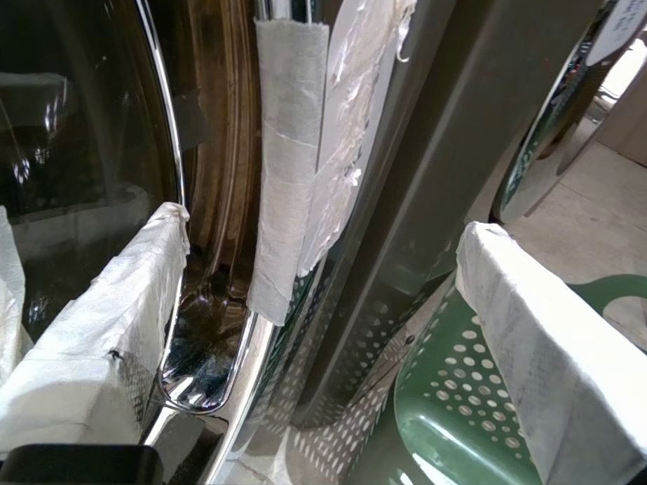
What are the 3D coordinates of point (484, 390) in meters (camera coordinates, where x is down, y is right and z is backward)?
(0.187, 0.201, -0.592)

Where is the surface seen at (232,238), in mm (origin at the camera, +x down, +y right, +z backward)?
(-2, -41, -204)

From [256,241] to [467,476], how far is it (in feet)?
1.98

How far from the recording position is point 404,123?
0.27 metres

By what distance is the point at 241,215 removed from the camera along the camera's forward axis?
197 mm

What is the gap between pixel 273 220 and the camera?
0.19 meters

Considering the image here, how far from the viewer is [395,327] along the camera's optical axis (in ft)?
1.51

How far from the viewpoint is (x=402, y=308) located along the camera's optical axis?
0.44 metres

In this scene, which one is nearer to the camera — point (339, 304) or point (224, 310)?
point (224, 310)

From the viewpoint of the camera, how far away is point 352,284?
1.201 ft

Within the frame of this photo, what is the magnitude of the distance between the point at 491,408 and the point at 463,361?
81 mm

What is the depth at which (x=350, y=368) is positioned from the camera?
0.47 meters

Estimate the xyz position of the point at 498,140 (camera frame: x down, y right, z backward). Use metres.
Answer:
(-0.066, 0.113, -0.310)

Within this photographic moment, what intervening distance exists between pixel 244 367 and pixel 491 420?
19.11 inches

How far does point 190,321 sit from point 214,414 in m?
0.06

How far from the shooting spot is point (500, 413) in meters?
0.60

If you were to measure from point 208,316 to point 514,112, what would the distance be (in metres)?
0.22

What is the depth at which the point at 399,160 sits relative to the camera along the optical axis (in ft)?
0.94

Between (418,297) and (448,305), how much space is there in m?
0.10
